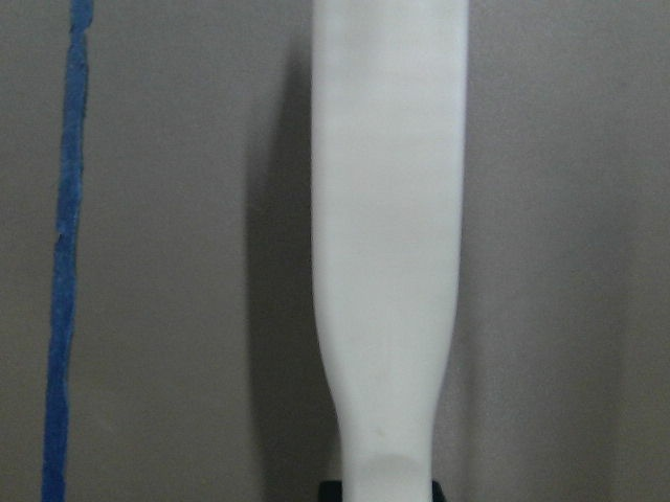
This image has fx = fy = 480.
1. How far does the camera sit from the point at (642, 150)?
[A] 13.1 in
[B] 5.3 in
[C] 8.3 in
[C]
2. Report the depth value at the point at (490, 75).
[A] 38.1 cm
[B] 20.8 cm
[B]
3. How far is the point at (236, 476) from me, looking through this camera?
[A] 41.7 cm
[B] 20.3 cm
[B]
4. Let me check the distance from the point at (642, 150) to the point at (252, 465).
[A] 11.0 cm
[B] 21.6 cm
[B]
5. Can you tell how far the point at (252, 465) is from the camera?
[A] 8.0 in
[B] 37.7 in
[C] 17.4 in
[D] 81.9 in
[A]
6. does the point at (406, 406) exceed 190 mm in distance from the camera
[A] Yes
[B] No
[B]
